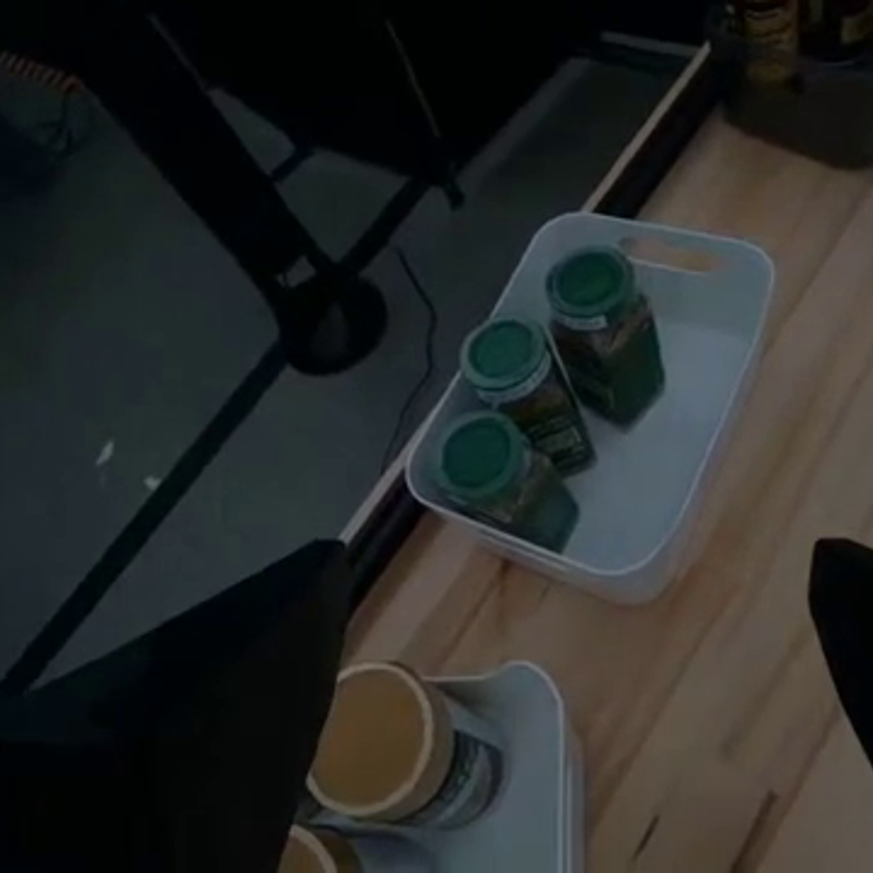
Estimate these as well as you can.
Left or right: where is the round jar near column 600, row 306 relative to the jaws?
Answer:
Right
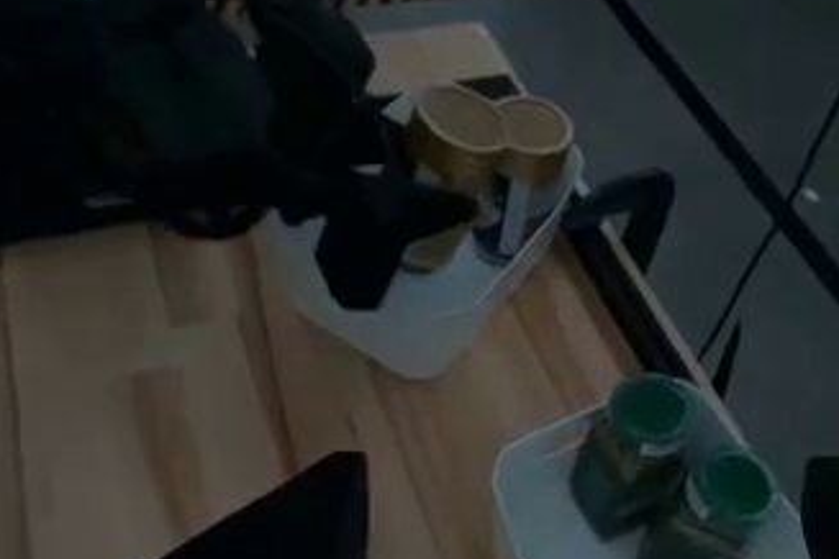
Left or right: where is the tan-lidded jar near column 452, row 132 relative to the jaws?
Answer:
Left
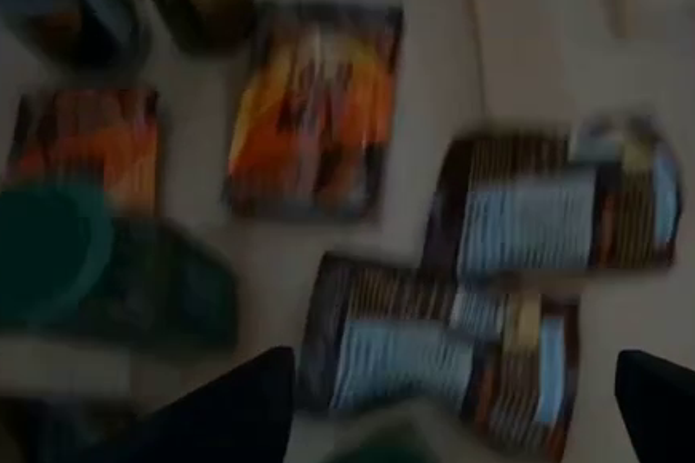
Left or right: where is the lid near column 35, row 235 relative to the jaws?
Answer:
Left
